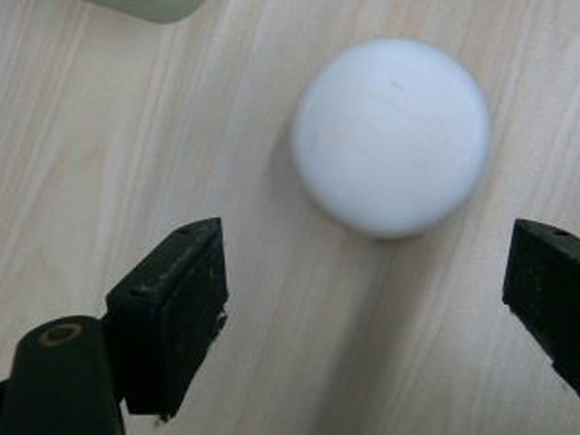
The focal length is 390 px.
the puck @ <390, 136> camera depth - 121mm
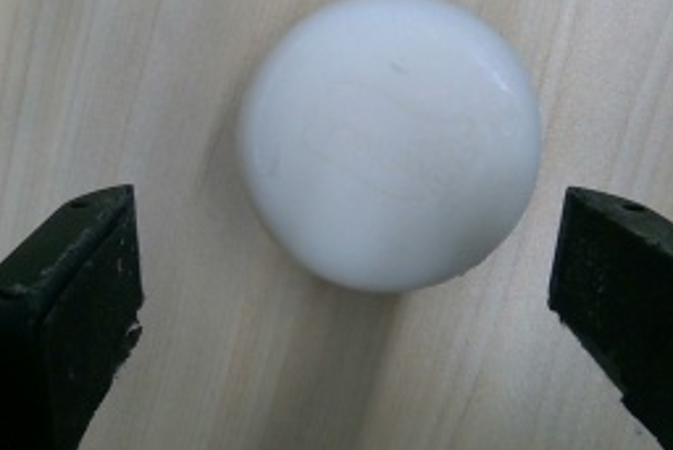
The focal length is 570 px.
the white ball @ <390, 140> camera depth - 115mm
